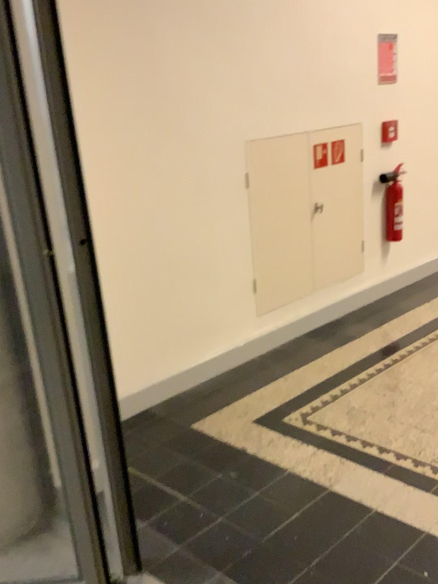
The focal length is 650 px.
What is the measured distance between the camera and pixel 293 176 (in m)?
3.85

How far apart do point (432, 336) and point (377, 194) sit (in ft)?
3.86

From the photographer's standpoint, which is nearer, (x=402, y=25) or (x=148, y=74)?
(x=148, y=74)

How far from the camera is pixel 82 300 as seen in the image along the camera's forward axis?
1.82 meters

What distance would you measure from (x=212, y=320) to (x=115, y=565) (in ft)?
5.58

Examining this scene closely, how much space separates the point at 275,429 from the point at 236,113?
1.66 metres

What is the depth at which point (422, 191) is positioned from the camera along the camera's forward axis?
490cm

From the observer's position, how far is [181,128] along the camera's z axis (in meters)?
3.20

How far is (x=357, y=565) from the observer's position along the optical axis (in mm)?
2023

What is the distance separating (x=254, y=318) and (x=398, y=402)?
3.43 feet

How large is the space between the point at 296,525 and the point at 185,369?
4.48 feet

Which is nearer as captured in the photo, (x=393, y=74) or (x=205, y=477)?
(x=205, y=477)

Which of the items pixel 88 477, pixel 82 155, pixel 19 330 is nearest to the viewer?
pixel 19 330

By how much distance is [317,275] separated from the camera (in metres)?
4.18

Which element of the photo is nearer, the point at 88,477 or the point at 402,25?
the point at 88,477

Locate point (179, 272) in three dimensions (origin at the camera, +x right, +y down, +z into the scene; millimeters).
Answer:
(-204, -97, 3323)

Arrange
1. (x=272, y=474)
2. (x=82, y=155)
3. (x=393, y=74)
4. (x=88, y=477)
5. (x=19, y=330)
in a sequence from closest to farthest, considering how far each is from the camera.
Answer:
1. (x=19, y=330)
2. (x=88, y=477)
3. (x=272, y=474)
4. (x=82, y=155)
5. (x=393, y=74)

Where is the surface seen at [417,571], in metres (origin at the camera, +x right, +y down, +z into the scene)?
(0.62, 0.87, 1.98)

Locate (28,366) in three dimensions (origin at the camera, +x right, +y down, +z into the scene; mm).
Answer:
(-522, 204, 1778)

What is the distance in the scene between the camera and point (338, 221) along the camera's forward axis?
4.26 metres

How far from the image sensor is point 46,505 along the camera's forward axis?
2165mm

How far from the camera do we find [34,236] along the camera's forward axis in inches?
65.8

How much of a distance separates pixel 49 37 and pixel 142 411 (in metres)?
1.76
